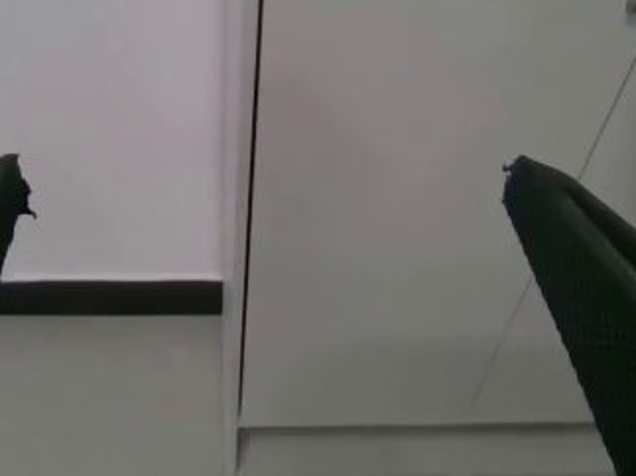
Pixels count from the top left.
What's farther from the viewpoint: the spot at (85, 463) or the spot at (286, 140)? The spot at (85, 463) lies farther out.
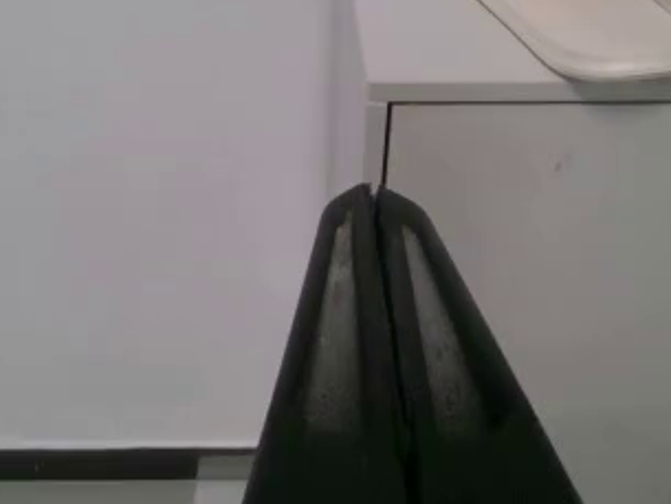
What's farther from the viewpoint: the spot at (185, 89) or the spot at (34, 410)? The spot at (34, 410) lies farther out.
